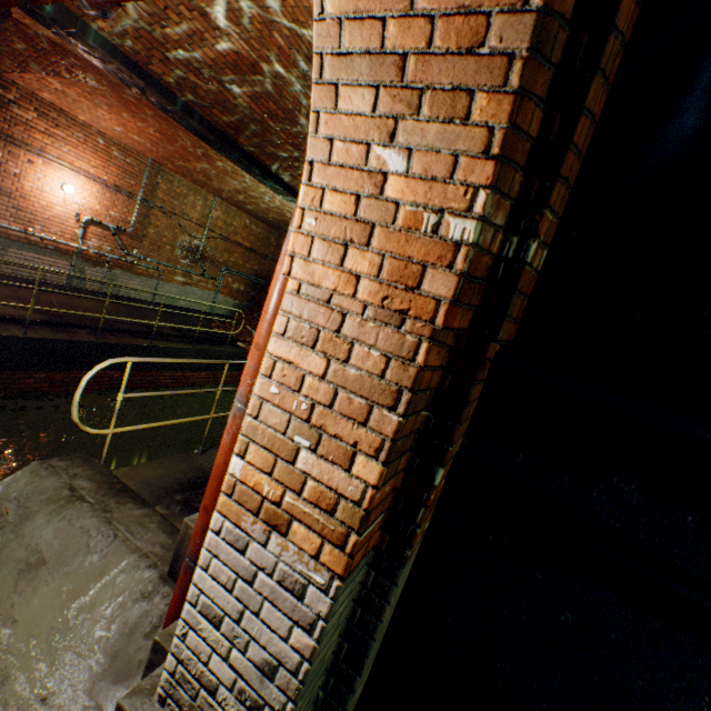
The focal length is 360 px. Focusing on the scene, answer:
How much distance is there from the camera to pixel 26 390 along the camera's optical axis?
6.92 m

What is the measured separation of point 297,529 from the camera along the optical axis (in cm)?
141

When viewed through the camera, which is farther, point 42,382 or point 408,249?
point 42,382

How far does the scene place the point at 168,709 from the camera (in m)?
1.66

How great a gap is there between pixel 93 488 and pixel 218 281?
10.8 m

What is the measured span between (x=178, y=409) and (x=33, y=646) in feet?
29.3

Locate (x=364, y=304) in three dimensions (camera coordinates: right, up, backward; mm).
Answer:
(35, 188, -1322)

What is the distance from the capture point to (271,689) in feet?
4.69

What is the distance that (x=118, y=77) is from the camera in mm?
4660

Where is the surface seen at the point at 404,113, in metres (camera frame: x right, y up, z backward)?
(0.16, 0.76, -1.12)

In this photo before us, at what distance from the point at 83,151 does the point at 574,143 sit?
35.0ft

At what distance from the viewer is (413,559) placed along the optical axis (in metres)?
1.83

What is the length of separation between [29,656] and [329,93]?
324 centimetres

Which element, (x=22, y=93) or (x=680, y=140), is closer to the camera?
(x=680, y=140)

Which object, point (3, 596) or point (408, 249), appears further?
point (3, 596)

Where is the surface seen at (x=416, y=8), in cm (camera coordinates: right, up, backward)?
(17, 97, -100)

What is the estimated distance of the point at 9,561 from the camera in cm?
243

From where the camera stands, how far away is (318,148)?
4.27ft

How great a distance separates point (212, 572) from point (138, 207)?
35.0 ft

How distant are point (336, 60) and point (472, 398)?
1.30 metres

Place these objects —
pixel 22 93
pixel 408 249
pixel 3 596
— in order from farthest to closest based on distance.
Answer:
pixel 22 93, pixel 3 596, pixel 408 249

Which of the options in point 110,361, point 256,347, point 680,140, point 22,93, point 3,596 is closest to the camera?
point 680,140

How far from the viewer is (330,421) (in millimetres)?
1364
